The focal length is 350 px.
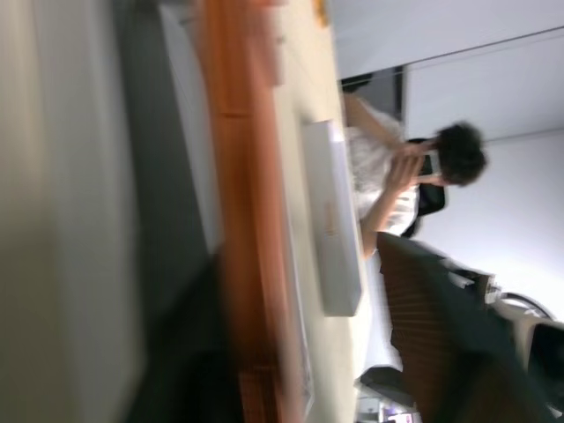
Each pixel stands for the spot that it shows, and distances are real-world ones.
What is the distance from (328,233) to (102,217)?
25.5 cm

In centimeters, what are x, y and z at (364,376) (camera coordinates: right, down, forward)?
(4.0, 8.1, 16.9)

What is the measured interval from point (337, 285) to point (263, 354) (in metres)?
0.274

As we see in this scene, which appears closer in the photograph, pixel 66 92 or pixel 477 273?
pixel 66 92

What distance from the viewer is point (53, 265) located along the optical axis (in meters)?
0.072

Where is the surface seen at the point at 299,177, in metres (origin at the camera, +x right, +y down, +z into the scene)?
(0.014, -0.030, 0.294)

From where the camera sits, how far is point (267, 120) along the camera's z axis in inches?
2.43

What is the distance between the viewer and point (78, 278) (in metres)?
0.077

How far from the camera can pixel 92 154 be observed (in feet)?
0.273

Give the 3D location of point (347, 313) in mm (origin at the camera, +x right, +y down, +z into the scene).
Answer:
(61, 96, 327)

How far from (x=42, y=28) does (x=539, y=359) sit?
24.9 centimetres

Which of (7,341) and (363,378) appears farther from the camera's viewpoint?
(363,378)

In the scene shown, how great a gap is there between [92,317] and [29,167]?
0.116ft

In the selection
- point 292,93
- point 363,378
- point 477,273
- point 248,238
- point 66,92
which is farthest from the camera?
point 292,93

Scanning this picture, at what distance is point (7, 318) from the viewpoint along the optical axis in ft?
0.203

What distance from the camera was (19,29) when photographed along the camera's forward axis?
0.231 feet

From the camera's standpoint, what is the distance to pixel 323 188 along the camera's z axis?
1.062 ft

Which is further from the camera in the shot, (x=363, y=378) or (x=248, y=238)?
(x=363, y=378)

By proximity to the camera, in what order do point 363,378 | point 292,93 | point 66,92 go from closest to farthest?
point 66,92, point 363,378, point 292,93

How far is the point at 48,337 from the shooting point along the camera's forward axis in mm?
69

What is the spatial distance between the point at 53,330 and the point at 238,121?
5.7 cm

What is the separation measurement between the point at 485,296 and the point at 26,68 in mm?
239

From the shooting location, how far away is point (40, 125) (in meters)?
0.072
